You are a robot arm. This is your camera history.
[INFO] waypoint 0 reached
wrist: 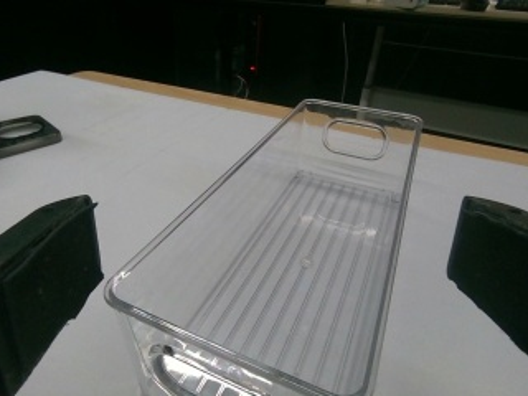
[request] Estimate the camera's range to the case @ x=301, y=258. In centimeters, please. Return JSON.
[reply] {"value_cm": 26}
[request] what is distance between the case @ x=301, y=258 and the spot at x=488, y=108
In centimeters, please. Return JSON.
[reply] {"value_cm": 165}
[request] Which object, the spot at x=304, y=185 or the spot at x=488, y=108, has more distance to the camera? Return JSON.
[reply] {"value": "spot at x=488, y=108"}
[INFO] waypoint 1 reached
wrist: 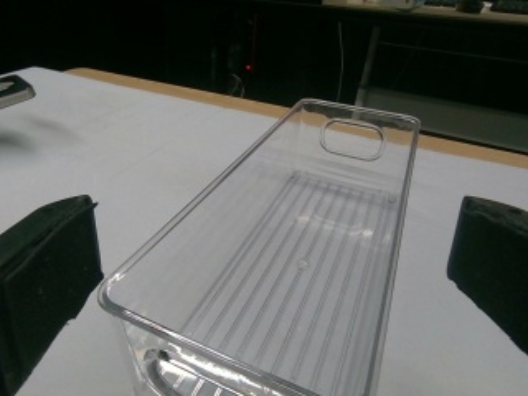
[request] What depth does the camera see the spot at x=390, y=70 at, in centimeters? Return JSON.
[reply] {"value_cm": 166}
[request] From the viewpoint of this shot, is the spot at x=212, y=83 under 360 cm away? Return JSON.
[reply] {"value": true}
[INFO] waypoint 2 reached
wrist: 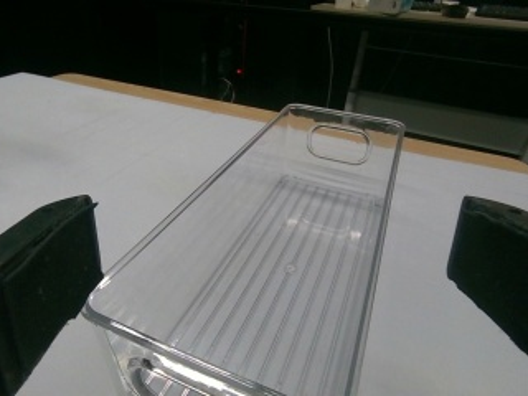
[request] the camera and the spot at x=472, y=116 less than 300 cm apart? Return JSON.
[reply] {"value": true}
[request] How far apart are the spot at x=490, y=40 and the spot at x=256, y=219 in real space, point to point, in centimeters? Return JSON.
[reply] {"value_cm": 98}
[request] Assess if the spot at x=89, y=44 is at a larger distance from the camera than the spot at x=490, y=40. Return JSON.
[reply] {"value": true}
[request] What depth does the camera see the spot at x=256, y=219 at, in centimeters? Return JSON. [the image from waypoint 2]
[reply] {"value_cm": 30}
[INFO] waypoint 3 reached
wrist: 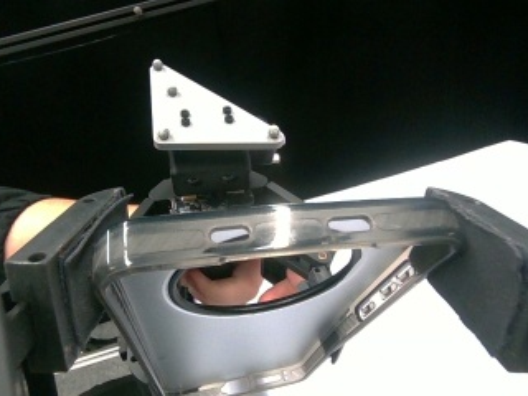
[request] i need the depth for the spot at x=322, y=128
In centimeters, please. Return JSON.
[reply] {"value_cm": 115}
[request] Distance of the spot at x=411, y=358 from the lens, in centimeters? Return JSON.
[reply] {"value_cm": 26}
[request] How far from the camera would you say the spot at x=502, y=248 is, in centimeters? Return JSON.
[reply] {"value_cm": 8}
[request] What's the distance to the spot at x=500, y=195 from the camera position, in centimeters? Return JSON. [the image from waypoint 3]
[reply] {"value_cm": 43}
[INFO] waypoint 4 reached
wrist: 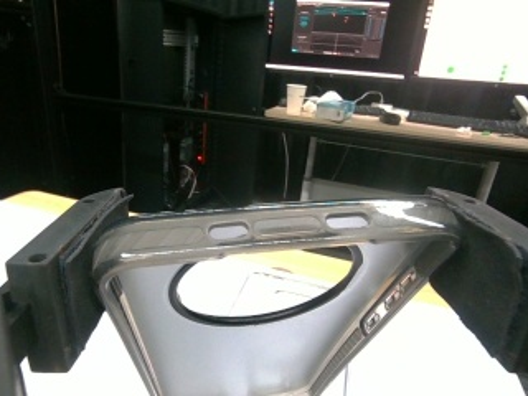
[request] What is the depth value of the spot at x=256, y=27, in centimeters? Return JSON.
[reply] {"value_cm": 194}
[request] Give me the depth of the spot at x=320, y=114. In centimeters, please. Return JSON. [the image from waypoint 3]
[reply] {"value_cm": 113}
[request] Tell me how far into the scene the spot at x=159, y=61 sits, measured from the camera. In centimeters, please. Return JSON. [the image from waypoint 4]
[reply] {"value_cm": 161}
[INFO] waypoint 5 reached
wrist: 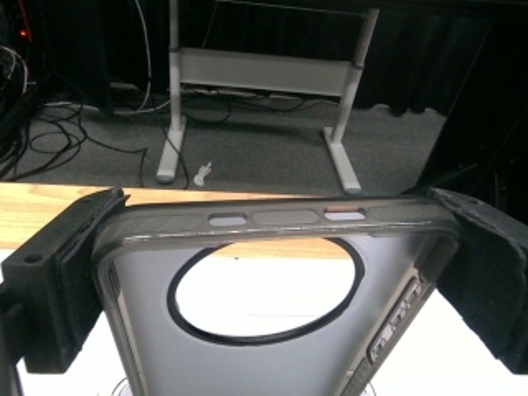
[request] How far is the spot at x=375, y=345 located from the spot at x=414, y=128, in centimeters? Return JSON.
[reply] {"value_cm": 215}
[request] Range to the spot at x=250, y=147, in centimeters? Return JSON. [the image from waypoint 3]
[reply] {"value_cm": 19}
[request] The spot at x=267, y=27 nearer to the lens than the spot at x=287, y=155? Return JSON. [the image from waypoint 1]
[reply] {"value": false}
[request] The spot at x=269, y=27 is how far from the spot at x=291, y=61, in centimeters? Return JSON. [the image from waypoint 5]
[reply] {"value_cm": 18}
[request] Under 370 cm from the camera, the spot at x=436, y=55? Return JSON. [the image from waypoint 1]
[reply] {"value": true}
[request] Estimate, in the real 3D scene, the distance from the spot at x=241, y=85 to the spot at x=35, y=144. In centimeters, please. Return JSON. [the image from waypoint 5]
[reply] {"value_cm": 95}
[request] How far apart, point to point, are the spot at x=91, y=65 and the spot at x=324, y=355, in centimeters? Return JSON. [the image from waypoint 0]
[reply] {"value_cm": 163}
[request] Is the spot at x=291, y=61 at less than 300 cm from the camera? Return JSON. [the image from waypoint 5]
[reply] {"value": true}
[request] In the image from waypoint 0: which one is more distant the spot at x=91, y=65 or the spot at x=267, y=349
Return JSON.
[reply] {"value": "spot at x=91, y=65"}
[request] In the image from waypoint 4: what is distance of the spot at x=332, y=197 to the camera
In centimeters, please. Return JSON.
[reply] {"value_cm": 183}
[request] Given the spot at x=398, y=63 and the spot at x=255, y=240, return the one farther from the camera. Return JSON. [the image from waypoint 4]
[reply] {"value": "spot at x=398, y=63"}
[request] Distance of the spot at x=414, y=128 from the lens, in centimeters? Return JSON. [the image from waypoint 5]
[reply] {"value_cm": 205}
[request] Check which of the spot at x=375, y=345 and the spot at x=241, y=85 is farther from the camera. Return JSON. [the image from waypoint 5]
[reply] {"value": "spot at x=241, y=85"}
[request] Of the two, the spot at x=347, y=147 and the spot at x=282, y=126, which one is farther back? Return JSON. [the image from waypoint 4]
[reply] {"value": "spot at x=347, y=147"}
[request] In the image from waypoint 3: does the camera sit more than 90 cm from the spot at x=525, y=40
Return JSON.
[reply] {"value": true}
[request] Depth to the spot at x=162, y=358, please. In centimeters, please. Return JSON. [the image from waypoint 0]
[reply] {"value_cm": 15}
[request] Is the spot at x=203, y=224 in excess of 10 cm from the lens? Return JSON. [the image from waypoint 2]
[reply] {"value": true}
